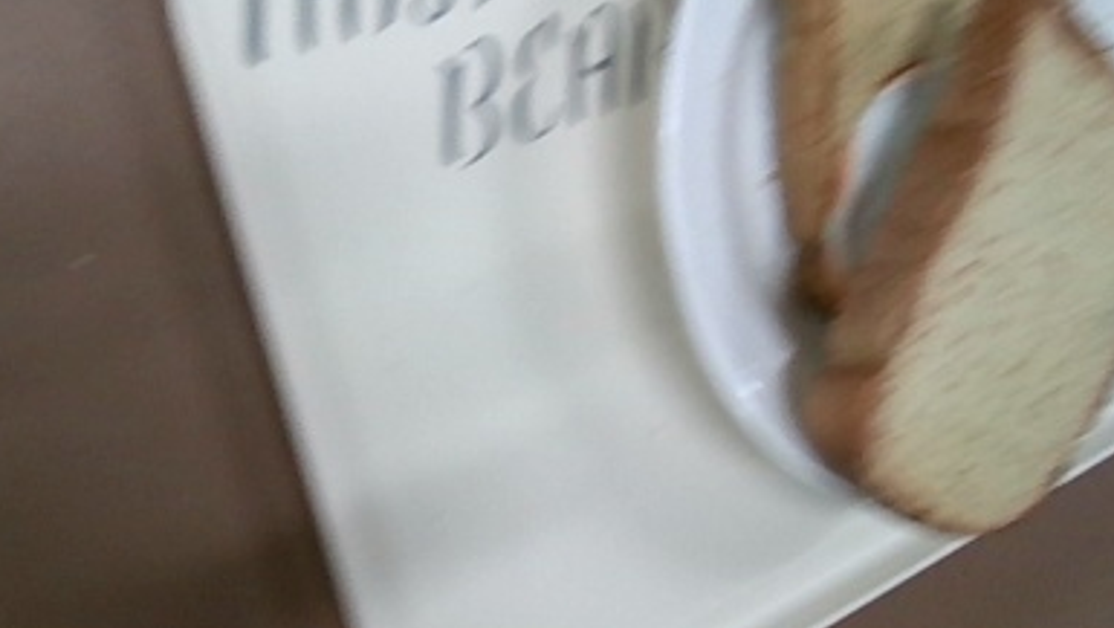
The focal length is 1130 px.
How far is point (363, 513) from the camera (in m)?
0.29
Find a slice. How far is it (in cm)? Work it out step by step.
Location: (1046, 201)
Opposite edges: (890, 505), (1110, 65)
Size in the image = sqrt((1110 - 890)^2 + (505 - 65)^2) = 492 px
Real size: about 13.4 cm
Distance = focal length * real size / size in the image = 1130 * 13.4 / 492 = 30.8 cm
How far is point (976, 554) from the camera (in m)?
0.41
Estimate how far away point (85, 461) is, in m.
0.26
